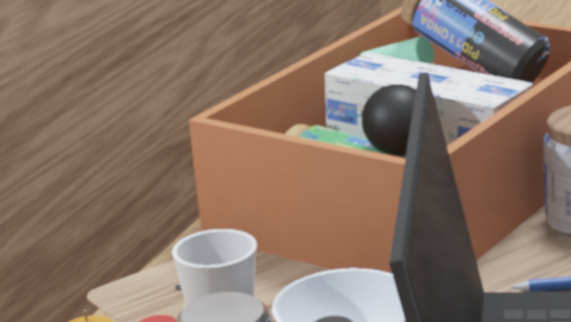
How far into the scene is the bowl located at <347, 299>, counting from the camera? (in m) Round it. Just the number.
1.3
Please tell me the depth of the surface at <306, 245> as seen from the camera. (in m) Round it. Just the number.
1.4
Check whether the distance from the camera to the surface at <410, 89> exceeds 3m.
no
